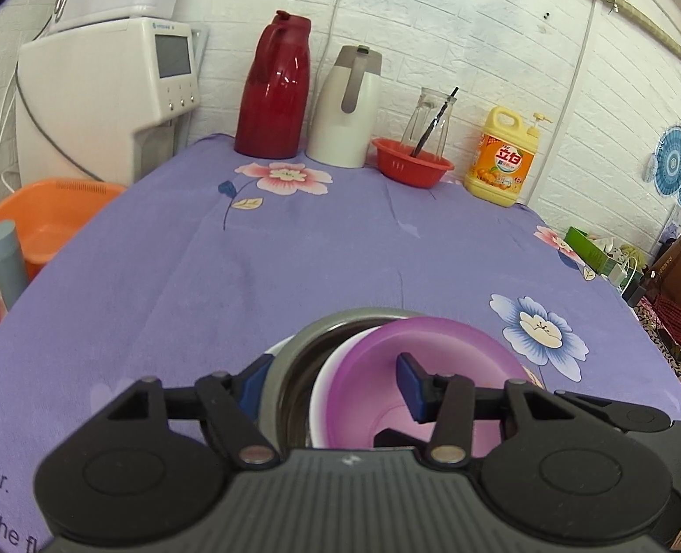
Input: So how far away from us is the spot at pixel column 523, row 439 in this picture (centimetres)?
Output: 5.7 centimetres.
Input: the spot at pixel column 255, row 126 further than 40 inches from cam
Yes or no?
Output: No.
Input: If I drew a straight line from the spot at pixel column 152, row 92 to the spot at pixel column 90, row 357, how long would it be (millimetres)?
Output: 504 millimetres.
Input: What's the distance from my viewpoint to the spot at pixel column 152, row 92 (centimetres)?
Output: 44.7 centimetres.
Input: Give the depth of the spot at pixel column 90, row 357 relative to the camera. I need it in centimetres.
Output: 17.2 centimetres.
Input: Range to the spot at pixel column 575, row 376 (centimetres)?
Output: 26.8 centimetres.
